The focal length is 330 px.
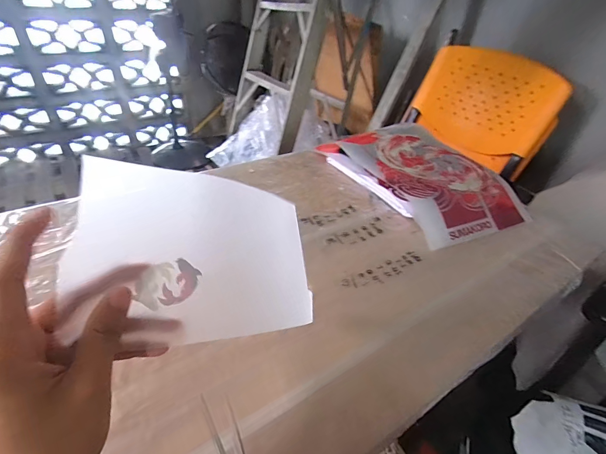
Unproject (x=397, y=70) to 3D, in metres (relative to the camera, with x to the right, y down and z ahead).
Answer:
(0.374, -0.622, 1.290)

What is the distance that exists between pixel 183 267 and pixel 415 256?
39.6 cm

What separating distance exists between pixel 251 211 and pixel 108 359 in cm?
15.3

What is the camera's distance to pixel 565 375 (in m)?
0.777

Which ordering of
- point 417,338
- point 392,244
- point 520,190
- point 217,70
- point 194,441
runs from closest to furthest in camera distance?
point 194,441 < point 417,338 < point 392,244 < point 520,190 < point 217,70

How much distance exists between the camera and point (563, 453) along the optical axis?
0.599m

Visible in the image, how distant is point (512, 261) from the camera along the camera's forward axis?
21.29 inches

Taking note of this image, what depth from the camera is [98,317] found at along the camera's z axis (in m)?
0.200

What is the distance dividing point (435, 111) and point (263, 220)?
47.68 inches

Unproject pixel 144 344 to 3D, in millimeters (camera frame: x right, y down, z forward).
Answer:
(-107, 79, 220)

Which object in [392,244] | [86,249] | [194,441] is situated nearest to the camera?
[86,249]

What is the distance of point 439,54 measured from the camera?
1198mm

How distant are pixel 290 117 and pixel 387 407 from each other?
1119mm

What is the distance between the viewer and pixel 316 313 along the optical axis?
1.349 feet

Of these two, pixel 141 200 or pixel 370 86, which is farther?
pixel 370 86

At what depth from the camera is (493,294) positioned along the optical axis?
474 mm

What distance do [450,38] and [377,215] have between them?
3.694ft

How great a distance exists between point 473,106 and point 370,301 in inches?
41.78

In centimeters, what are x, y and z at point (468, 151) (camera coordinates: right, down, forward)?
(62.4, -28.6, 123.1)

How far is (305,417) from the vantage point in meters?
0.322

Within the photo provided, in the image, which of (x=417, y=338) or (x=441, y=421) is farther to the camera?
(x=441, y=421)

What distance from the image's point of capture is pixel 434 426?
1.018m
